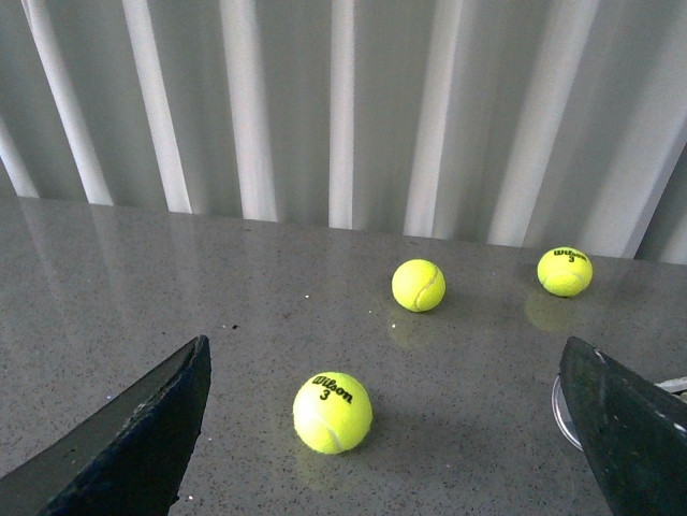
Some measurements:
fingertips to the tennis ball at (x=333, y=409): 0.26 meters
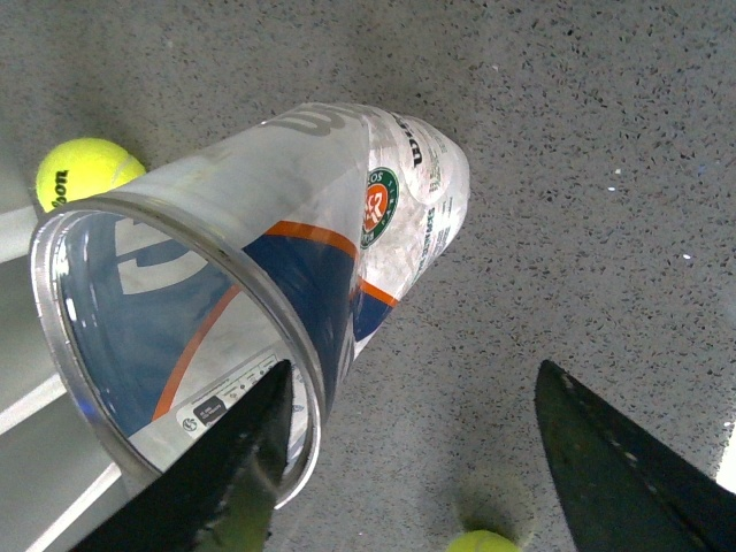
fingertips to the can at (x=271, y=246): 0.04 meters
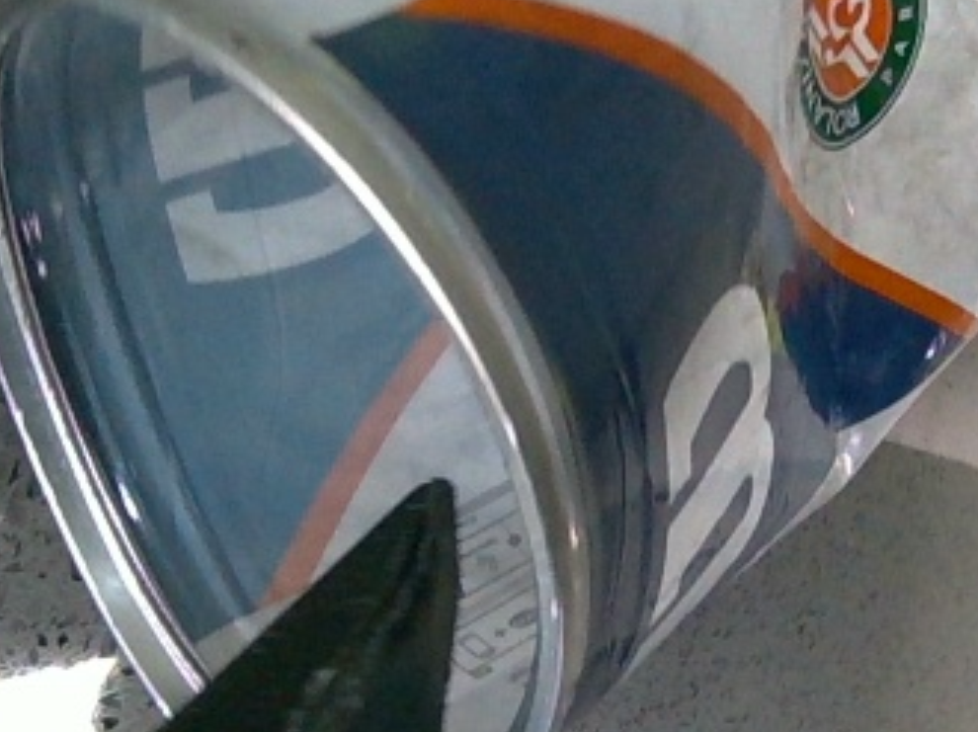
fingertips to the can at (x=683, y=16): 0.05 meters
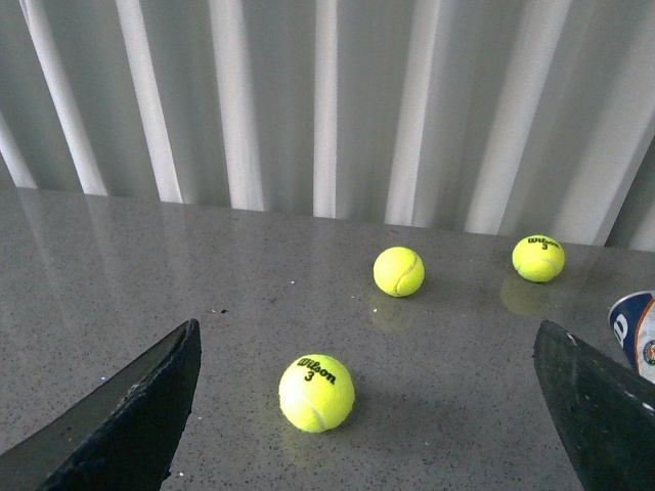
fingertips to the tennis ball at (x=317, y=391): 0.26 meters
